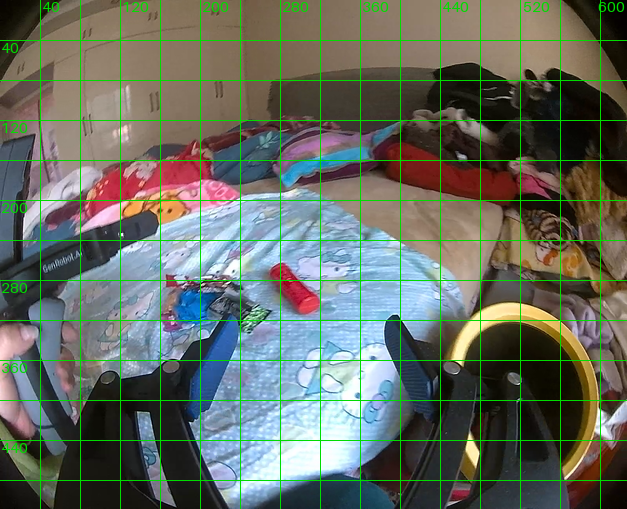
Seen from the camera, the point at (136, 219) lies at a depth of 0.129 meters.
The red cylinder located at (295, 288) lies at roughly 0.317 meters from the camera.
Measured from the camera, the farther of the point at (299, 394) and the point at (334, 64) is the point at (334, 64).
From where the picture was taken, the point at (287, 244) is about 0.449 meters away.
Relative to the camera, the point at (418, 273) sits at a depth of 0.354 meters.
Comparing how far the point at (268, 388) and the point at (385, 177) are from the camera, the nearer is the point at (268, 388).
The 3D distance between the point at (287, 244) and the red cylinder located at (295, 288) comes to 0.149 meters.
